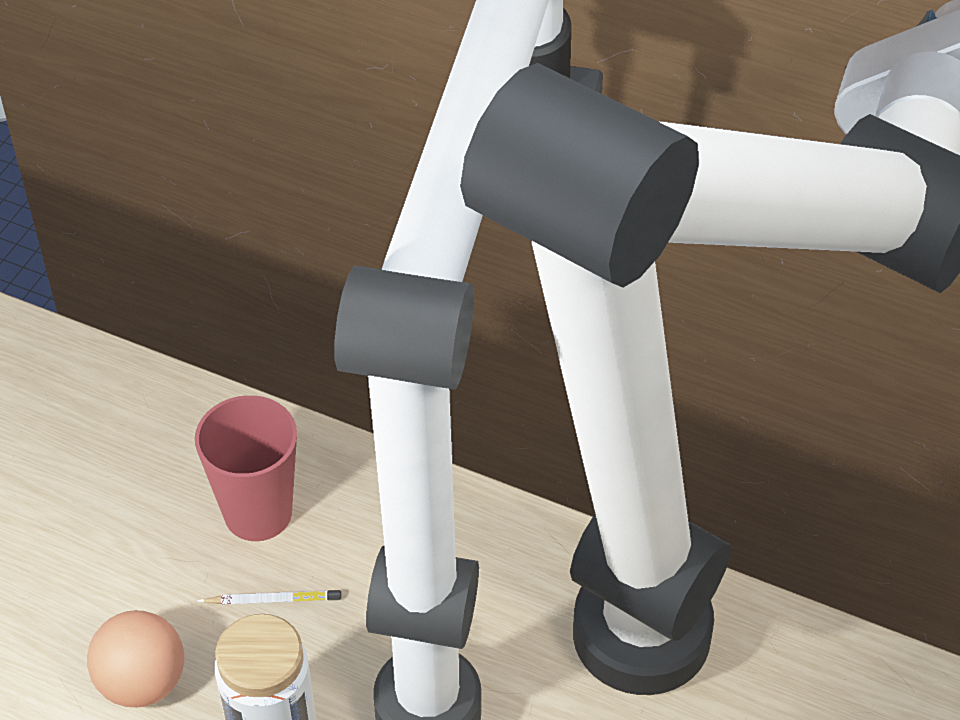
1. Quick one: depth of the pencil at pixel [275, 597]?
Close to 1.41 meters.
2. does the camera sit more than 0.55 meters from point [639, 292]
Return a boolean.
True
3. What's the depth to the ball at pixel [135, 658]?
Maybe 1.31 meters.
